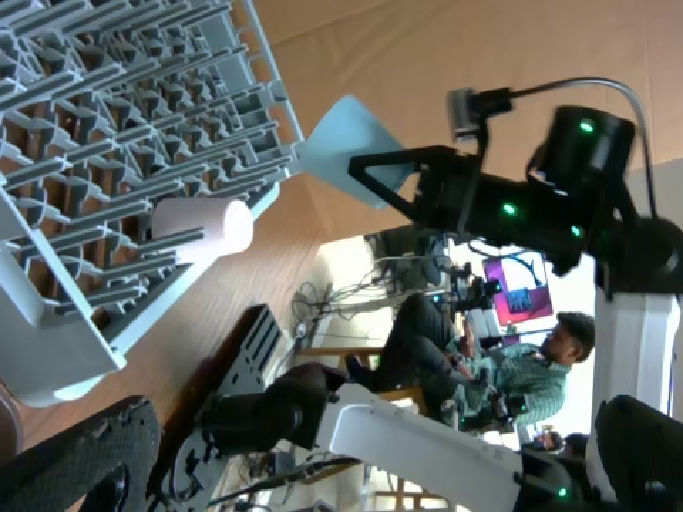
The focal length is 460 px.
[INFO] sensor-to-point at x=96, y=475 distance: 7.8cm
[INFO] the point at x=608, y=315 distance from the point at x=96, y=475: 39.5cm
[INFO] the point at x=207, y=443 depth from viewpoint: 50.9cm
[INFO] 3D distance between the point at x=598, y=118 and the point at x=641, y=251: 11.3cm
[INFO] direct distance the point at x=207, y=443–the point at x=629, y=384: 42.2cm
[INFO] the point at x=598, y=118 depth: 36.0cm
